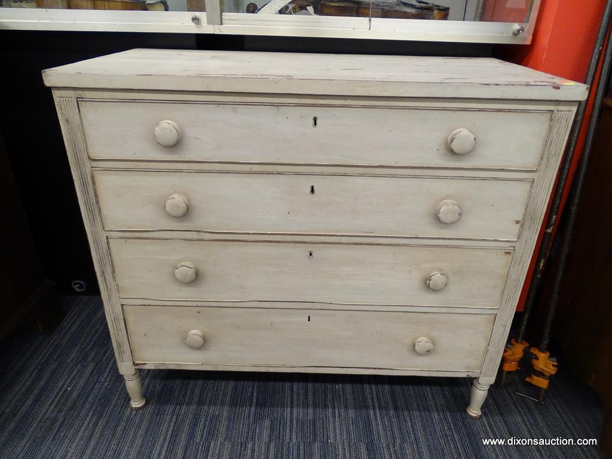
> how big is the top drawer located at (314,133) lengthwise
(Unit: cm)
94.5 centimeters
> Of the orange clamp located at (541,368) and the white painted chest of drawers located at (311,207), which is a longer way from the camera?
the orange clamp
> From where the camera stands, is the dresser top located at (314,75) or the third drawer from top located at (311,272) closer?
the dresser top
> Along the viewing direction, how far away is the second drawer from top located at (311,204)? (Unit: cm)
119.3 centimeters
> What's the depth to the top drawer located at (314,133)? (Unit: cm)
112.4 centimeters
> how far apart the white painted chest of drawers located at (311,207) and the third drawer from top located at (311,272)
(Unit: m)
0.166 meters
